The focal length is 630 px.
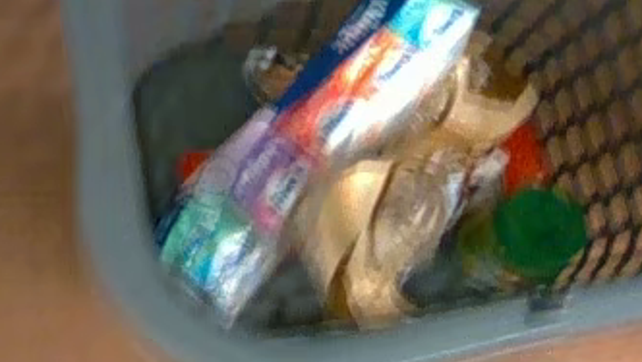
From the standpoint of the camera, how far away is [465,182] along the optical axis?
50.3 centimetres

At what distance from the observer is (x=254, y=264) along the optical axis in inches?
14.79

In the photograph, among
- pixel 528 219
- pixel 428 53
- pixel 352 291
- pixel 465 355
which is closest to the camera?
pixel 465 355

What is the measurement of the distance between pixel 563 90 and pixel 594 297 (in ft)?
1.147

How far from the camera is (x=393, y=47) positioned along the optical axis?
423mm

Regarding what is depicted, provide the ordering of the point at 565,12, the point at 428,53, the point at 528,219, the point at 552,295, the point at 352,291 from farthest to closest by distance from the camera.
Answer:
the point at 565,12 > the point at 528,219 > the point at 428,53 > the point at 352,291 > the point at 552,295

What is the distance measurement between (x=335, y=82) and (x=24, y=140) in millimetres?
247

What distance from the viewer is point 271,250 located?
383 mm

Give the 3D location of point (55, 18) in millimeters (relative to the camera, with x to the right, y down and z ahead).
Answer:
(-216, -131, 513)

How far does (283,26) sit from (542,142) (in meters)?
0.257

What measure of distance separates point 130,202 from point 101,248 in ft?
0.060

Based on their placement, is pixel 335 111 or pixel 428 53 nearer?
pixel 335 111

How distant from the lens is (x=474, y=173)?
0.510 metres

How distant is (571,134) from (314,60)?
26.8cm

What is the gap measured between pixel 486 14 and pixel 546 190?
0.167 meters

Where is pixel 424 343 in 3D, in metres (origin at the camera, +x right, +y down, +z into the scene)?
(0.036, 0.057, 0.216)

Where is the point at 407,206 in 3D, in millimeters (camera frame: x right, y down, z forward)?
(56, 17, 411)

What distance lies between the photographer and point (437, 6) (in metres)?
0.446

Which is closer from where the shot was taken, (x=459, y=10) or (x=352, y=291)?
(x=352, y=291)

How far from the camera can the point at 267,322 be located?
45.2 centimetres

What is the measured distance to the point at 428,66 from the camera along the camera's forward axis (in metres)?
0.427

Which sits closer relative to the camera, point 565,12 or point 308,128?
point 308,128

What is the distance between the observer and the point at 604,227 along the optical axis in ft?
1.728
